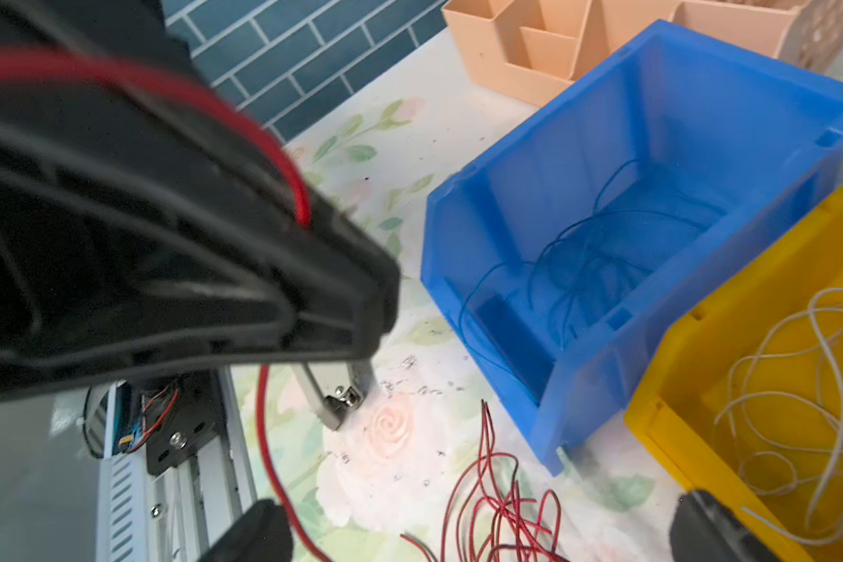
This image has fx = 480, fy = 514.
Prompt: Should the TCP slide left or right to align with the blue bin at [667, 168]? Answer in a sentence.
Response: Aligning the TCP with the blue bin at [667, 168] requires a shift to the right.

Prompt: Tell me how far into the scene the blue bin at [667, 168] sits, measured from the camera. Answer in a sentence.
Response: The blue bin at [667, 168] appears at a camera distance of 39.3 cm.

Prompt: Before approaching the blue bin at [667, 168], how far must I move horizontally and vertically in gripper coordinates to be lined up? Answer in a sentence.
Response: The sideways and vertical offset from the gripper's axis to the blue bin at [667, 168] is 16.1 cm to the right and 3.7 cm down.

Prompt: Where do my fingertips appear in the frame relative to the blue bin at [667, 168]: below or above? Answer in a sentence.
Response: The fingertips appear below the blue bin at [667, 168] in the frame.

